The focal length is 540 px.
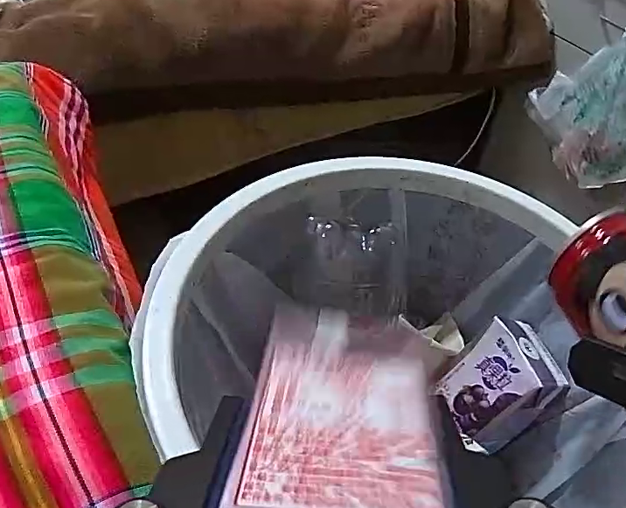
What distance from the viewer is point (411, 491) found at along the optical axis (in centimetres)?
7.4

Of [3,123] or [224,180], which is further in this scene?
[224,180]

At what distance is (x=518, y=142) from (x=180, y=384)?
0.979 meters

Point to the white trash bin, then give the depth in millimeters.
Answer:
(170, 288), 214 millimeters

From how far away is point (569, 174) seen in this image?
2.883 feet

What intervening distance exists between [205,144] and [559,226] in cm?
50.9

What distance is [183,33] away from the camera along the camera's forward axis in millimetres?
579

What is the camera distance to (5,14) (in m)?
0.579

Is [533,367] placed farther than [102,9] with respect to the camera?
No

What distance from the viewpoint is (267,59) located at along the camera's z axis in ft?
2.145

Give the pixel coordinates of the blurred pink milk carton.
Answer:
(337,428)

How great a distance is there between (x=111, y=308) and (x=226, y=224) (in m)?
0.065

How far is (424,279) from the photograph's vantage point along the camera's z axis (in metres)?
0.337

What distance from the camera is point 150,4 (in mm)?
571

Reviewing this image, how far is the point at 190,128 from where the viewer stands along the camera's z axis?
0.651 meters

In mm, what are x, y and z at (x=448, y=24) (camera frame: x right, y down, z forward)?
(215, -371, 795)

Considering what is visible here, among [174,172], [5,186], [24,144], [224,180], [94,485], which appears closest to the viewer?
[94,485]

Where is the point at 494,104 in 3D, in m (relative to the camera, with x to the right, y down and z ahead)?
(0.364, -0.305, 1.020)

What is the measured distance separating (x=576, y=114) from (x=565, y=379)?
71.7 cm
